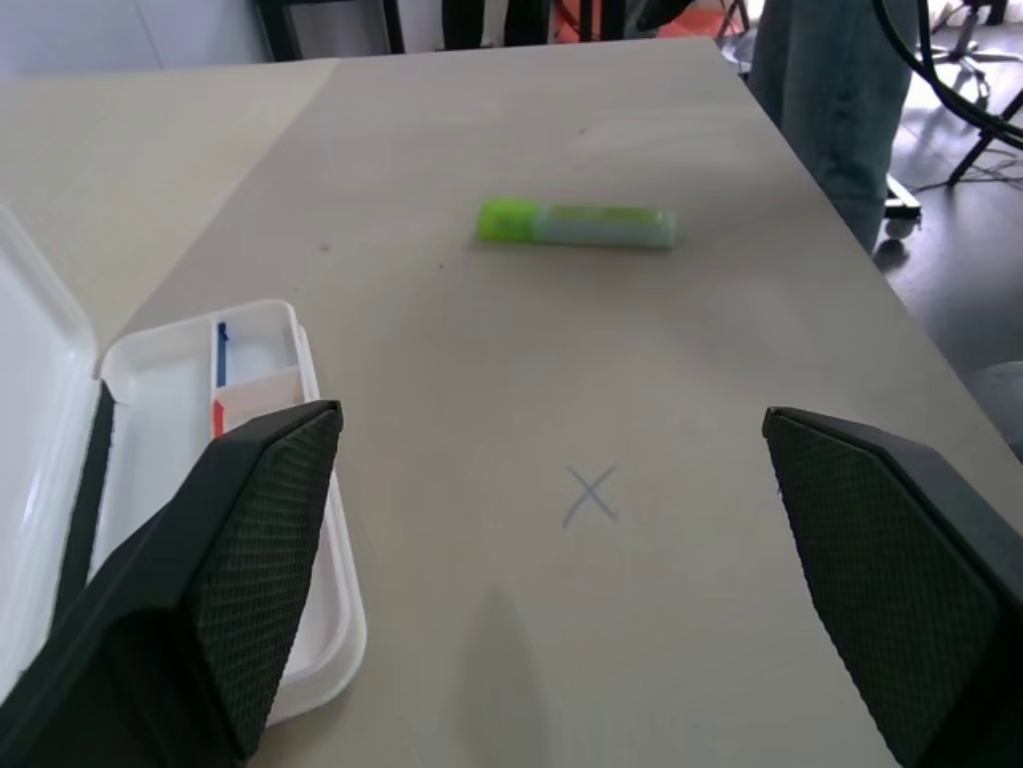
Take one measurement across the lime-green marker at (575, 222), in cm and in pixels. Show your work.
True size ~ 10.7 cm
Edge pixels: (478, 218), (675, 227)
Size in pixels = sqrt((675 - 478)**2 + (227 - 218)**2) = 197 px
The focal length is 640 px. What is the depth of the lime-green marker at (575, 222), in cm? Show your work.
Distance = focal length * true size / size in pixels = 640 * 10.7 / 197 = 34.8 cm
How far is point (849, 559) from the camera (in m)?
0.079
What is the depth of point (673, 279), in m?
0.306
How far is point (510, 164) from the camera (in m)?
0.433
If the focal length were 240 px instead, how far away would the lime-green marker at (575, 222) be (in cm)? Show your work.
Distance = focal length * true size / size in pixels = 240 * 10.7 / 197 = 13.0 cm
